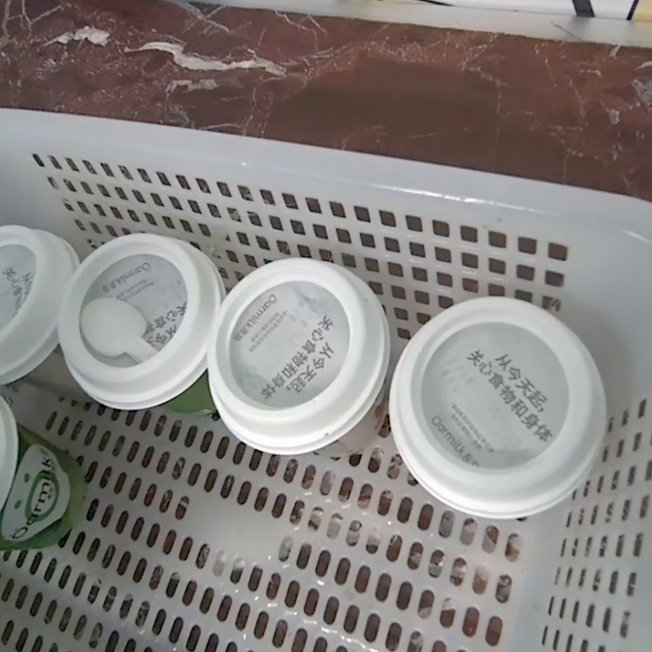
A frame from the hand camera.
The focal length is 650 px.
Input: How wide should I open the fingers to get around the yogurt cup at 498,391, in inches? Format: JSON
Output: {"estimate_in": 2.7}
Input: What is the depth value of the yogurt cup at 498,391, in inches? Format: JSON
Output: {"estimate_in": 8.8}
